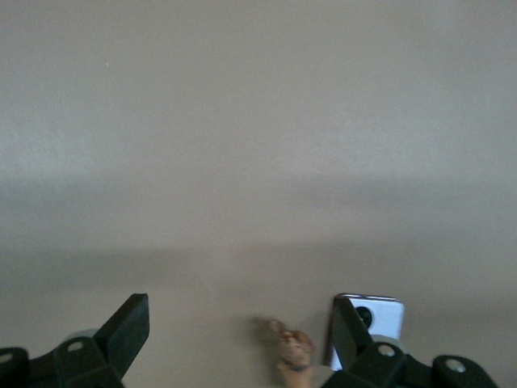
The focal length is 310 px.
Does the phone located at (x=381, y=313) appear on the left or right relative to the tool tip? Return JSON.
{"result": "right"}
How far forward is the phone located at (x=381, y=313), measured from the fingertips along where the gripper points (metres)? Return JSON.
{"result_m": 0.169}
